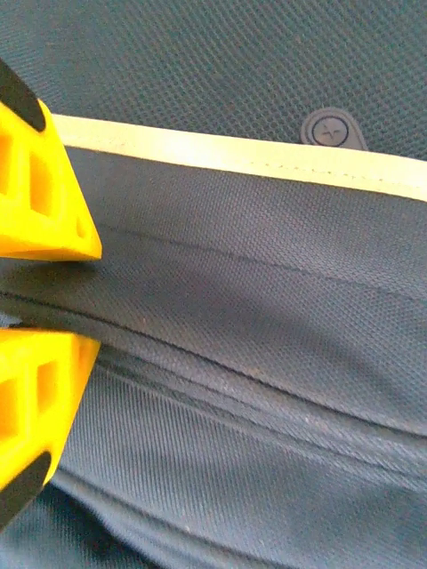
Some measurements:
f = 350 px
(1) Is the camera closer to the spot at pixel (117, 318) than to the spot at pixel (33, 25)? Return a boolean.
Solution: true
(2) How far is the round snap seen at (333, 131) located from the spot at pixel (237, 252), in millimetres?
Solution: roughly 43mm
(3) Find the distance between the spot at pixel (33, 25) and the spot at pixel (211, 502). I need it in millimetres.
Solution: roughly 159mm
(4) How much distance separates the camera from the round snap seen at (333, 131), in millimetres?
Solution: roughly 94mm
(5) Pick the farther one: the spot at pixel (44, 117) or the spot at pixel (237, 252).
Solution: the spot at pixel (237, 252)
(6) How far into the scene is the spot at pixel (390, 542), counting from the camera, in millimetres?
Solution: roughly 73mm
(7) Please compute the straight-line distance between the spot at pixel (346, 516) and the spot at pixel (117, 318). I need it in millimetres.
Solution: roughly 66mm
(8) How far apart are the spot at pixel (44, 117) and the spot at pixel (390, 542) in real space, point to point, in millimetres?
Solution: roughly 110mm
